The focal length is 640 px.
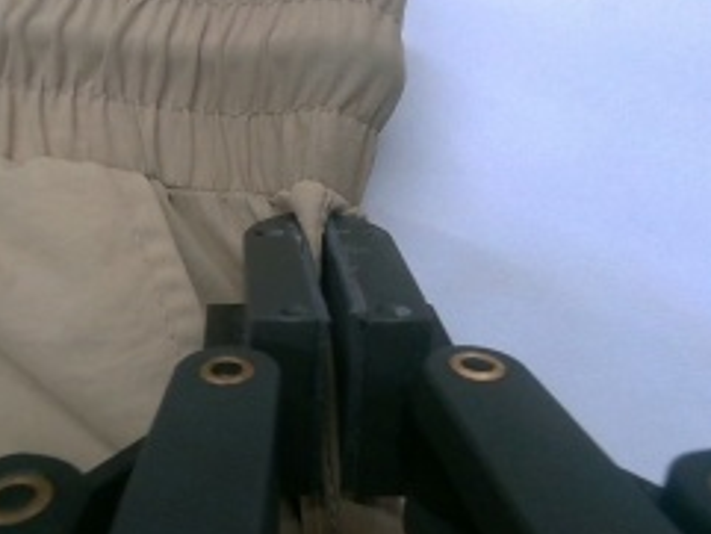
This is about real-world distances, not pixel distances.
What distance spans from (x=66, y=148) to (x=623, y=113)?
11.4cm

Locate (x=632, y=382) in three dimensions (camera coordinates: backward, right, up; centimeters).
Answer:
(-11.1, 4.4, -1.9)

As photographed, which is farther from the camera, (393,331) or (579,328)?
(579,328)

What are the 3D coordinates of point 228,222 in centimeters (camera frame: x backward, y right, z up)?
(-12.3, -2.5, 0.9)

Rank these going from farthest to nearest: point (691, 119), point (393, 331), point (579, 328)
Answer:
1. point (691, 119)
2. point (579, 328)
3. point (393, 331)

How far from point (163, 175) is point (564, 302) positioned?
81 millimetres

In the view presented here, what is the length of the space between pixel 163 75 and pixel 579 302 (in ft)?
0.293

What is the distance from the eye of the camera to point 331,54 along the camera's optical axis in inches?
4.73

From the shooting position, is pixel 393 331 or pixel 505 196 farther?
pixel 505 196

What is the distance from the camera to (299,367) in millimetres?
81

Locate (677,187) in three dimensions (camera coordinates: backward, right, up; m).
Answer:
(-0.128, 0.058, 0.015)

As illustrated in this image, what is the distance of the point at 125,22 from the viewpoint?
0.125 meters

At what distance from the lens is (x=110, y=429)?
9.0 centimetres

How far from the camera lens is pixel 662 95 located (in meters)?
0.137

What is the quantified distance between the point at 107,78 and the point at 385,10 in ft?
0.190

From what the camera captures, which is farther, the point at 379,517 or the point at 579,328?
the point at 579,328

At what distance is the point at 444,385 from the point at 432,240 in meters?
0.050

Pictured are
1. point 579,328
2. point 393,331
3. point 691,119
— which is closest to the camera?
point 393,331

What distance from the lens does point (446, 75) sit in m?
0.135

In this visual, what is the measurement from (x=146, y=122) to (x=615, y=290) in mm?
95

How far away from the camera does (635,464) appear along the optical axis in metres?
0.105

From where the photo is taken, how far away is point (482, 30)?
0.462ft

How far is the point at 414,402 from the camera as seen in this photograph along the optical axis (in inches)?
3.05
